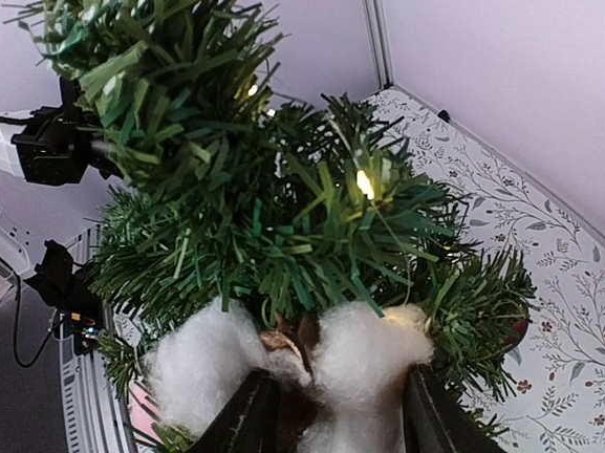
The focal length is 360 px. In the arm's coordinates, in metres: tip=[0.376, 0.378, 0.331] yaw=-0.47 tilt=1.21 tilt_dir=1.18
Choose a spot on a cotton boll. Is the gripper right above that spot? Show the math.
Cotton boll: at (200, 363)
Going straight down, the gripper lands at: (338, 382)
Error right in the image ~ -0.034 m
Error up in the image ~ 0.001 m
Image right, in the arm's axes = (cos(yaw), sin(yaw)) = (cos(-0.47), sin(-0.47)) = (0.892, -0.453)
Image up, in the arm's axes = (-sin(yaw), cos(yaw)) = (0.453, 0.892)
Move = error right * image right + error up * image up = -0.034 * (0.892, -0.453) + 0.001 * (0.453, 0.892) = (-0.030, 0.016) m
Target = tip + move = (0.376, 0.378) + (-0.030, 0.016) = (0.346, 0.394) m
Length of the move = sqrt((-0.030)**2 + 0.016**2) = 0.034 m
Lined up (within 0.02 m)? 0.034 >= 0.02, so no
